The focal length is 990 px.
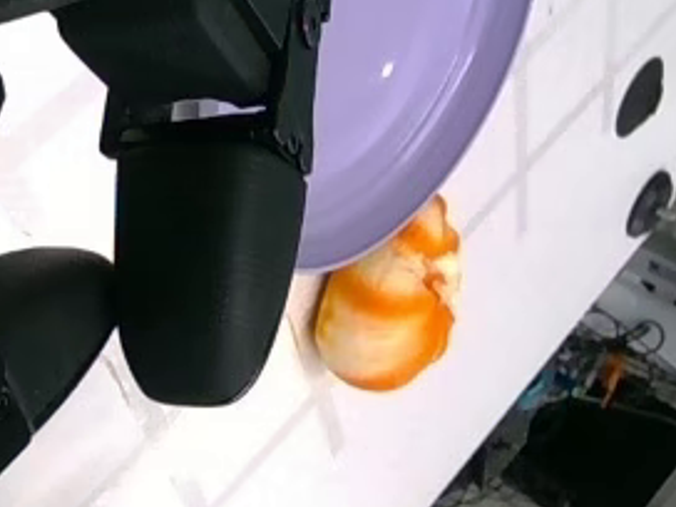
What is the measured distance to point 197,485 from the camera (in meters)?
0.490

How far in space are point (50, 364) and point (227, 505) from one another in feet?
1.406

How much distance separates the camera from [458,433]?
0.752m

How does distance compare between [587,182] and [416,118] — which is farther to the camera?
[587,182]

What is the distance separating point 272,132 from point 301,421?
42.4cm

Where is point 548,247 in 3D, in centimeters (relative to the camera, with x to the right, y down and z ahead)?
(14.2, -0.5, 71.1)

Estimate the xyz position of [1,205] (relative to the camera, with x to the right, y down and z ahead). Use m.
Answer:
(-0.107, -0.015, 0.302)

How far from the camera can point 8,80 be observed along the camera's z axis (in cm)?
28.5

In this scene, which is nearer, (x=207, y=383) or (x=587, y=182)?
(x=207, y=383)

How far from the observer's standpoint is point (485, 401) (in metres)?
0.769

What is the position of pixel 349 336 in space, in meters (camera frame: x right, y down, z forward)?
(0.004, 0.039, 0.478)

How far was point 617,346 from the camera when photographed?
8.973 ft

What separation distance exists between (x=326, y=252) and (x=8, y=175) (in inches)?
6.82

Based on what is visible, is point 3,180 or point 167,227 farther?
point 3,180

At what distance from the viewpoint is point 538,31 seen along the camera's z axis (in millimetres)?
543

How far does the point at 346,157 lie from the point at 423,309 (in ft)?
0.301

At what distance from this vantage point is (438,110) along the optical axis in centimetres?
47.0

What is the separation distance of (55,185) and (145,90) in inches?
7.75

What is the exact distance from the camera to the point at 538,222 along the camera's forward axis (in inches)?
26.56

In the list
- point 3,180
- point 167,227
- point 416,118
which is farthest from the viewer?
point 416,118

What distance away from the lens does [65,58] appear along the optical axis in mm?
297

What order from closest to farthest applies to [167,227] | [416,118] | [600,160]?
1. [167,227]
2. [416,118]
3. [600,160]

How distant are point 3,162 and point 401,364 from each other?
9.83 inches
